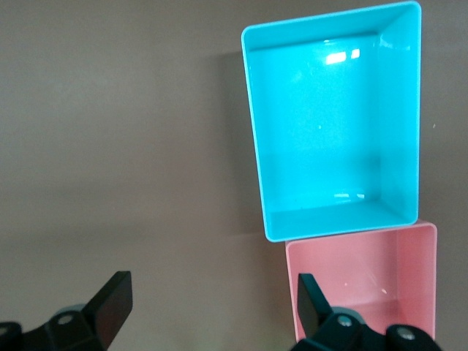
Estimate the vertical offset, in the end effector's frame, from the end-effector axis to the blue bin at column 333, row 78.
up 19.1 cm
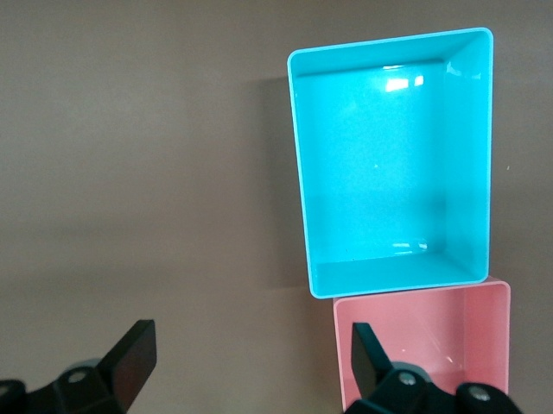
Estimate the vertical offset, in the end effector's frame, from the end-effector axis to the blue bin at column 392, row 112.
up 16.4 cm
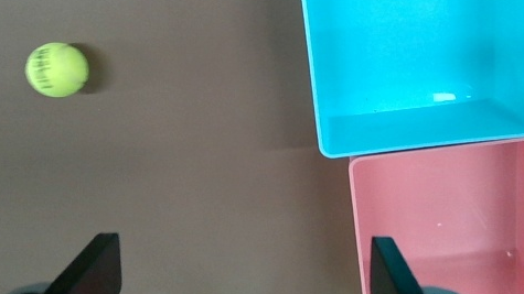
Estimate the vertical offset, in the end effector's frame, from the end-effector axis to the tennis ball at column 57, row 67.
up 4.7 cm
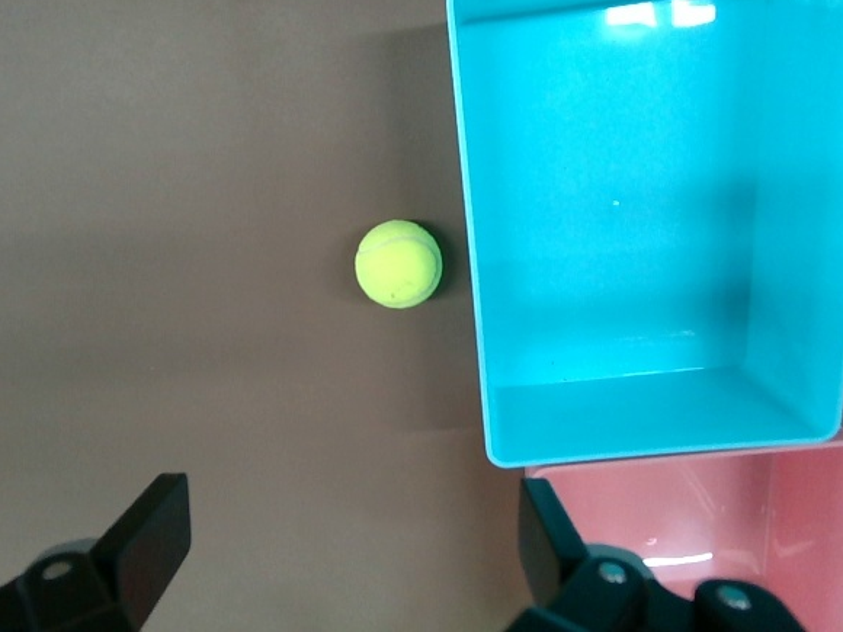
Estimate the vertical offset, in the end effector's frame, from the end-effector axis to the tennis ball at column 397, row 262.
up 4.7 cm
